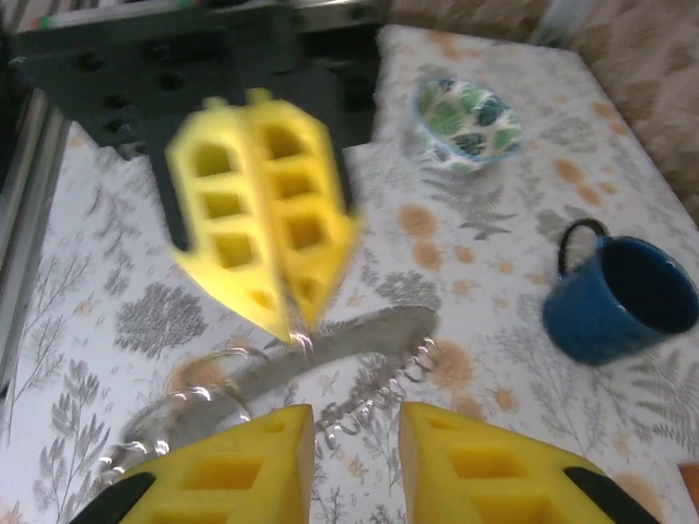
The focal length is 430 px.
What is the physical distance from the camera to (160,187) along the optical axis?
0.110m

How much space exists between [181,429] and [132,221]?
17.7cm

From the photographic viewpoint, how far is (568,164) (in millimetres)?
537

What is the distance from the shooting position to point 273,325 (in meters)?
0.114

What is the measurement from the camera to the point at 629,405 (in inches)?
14.50

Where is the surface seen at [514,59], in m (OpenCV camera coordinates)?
(0.250, -0.311, 0.651)

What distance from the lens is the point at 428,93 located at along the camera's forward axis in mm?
467

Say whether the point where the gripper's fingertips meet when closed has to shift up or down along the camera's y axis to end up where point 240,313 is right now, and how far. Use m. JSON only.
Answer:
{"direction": "up", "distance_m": 0.022}

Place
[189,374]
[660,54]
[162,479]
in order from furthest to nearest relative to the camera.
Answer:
[660,54] > [189,374] > [162,479]

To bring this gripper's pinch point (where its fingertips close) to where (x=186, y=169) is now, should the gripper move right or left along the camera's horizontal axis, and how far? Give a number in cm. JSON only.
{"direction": "left", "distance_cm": 4.4}

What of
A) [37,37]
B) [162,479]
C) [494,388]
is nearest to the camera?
[162,479]

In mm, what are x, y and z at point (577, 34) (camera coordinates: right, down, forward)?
(386, -391, 725)

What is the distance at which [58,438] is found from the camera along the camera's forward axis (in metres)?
0.262

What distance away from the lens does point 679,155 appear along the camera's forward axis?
56.4 centimetres

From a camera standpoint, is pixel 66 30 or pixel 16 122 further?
pixel 16 122

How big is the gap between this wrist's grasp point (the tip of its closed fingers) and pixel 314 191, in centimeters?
6.0

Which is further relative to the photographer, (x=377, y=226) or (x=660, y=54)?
(x=660, y=54)

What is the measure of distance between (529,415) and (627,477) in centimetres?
8.8

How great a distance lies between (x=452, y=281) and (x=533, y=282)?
8.8cm

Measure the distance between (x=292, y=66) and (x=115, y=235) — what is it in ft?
0.962

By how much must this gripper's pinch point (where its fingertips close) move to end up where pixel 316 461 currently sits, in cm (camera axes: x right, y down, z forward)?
(-2.6, 10.0, 19.5)

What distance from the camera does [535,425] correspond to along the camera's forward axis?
33.9 cm

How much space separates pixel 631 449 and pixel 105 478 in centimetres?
39.1

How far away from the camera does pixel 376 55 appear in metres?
0.143

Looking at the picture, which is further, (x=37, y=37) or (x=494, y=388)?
(x=494, y=388)

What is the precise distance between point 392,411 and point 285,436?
26.1cm

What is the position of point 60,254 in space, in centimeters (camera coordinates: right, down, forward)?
(-22.4, -0.5, 32.4)
